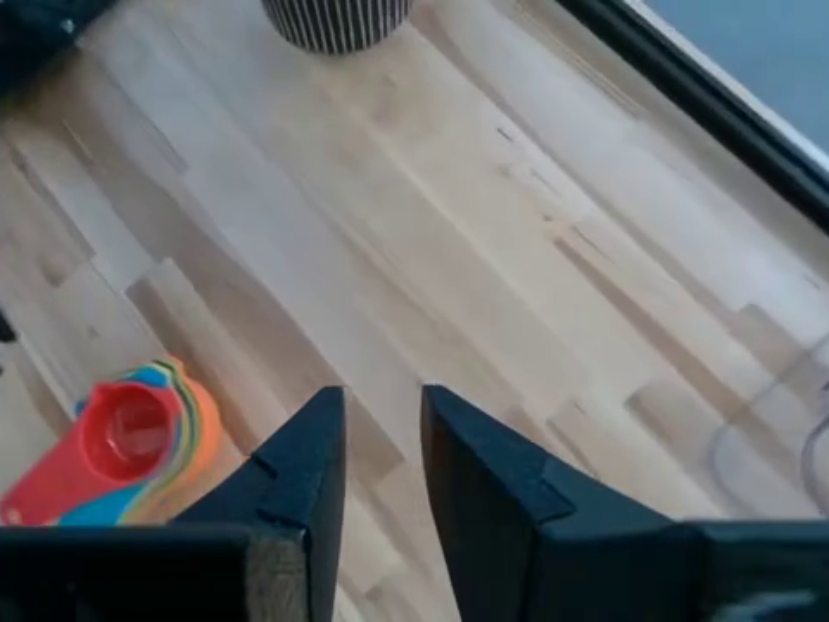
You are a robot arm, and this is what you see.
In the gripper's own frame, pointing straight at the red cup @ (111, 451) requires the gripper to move down.
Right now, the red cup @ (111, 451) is 0.292 m from the gripper tips.
